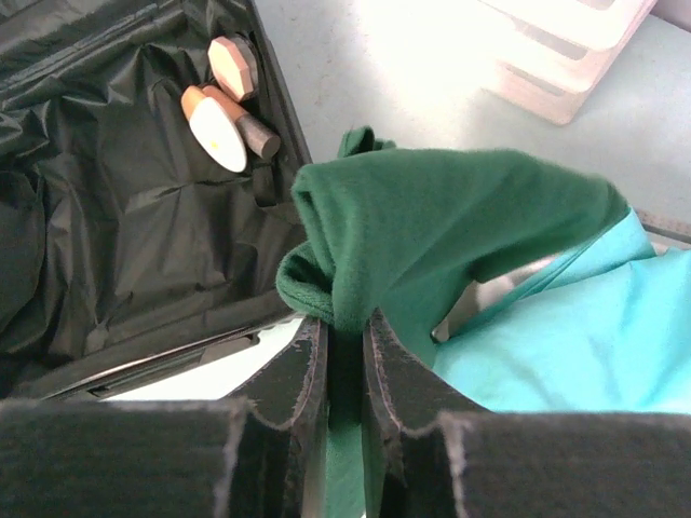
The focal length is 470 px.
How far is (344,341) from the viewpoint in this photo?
110mm

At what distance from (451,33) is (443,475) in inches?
22.10

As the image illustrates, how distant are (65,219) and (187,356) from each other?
10.86 inches

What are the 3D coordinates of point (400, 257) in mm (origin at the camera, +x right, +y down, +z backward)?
(15, 0, -129)

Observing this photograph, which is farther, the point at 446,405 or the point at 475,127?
the point at 475,127

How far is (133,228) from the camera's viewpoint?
52.9 cm

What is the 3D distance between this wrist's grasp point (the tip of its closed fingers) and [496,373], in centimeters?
22.1

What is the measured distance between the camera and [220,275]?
1.570 feet

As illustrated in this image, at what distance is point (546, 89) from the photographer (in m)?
0.442

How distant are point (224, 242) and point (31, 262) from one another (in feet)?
0.805

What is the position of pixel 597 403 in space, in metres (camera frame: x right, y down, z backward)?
(0.176, 0.101, -0.321)

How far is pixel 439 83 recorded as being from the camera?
50.8cm

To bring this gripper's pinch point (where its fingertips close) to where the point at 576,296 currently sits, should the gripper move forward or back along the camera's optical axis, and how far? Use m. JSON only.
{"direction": "forward", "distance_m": 0.172}

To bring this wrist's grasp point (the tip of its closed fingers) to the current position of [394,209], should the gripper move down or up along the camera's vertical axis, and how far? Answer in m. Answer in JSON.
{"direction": "up", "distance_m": 0.030}

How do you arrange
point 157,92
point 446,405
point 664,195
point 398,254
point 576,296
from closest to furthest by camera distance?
1. point 446,405
2. point 398,254
3. point 576,296
4. point 664,195
5. point 157,92

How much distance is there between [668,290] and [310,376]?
0.315 metres

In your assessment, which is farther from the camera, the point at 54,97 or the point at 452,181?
the point at 54,97

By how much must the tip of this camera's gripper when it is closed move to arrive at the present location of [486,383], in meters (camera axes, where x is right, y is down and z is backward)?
(0.100, 0.072, -0.181)

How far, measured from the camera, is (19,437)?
0.033 m

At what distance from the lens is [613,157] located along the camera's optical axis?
0.460 meters

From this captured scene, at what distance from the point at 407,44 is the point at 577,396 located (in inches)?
15.91

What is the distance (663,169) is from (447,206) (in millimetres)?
425

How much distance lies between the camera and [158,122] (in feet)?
1.750

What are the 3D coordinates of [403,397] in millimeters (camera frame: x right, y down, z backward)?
(9, 23, -76)

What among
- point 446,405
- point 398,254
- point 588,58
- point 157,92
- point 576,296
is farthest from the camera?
point 157,92

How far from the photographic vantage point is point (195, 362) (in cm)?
42.2

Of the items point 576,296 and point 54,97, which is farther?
point 54,97
